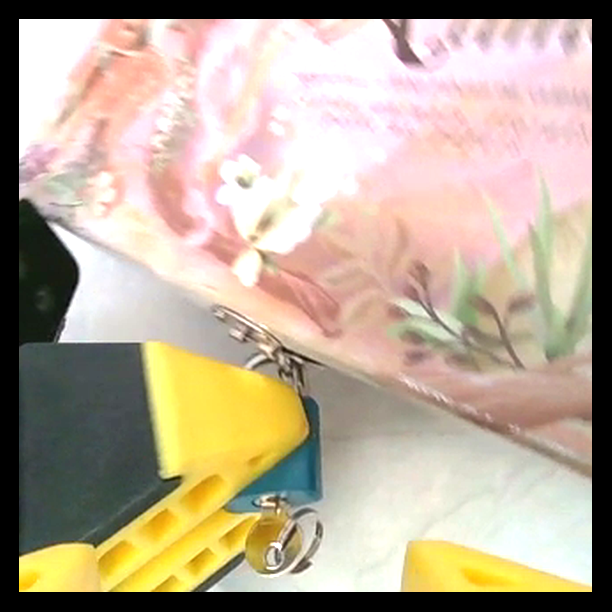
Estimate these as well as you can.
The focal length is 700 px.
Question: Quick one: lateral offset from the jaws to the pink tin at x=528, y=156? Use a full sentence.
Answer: The left/right displacement of the pink tin at x=528, y=156 relative to the tool tip is 50mm to the right.

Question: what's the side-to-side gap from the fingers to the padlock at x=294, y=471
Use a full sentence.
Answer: Measured left/right from the fingertips, the padlock at x=294, y=471 sits 11mm to the right.

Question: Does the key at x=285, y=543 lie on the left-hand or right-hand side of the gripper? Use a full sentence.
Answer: To reach the key at x=285, y=543, the hand has to go right.

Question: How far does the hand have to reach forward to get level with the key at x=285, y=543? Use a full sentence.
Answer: Along the gripper's pointing direction, the key at x=285, y=543 lies ahead of the fingertips by 64mm.

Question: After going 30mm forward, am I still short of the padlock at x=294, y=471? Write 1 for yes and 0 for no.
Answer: 1

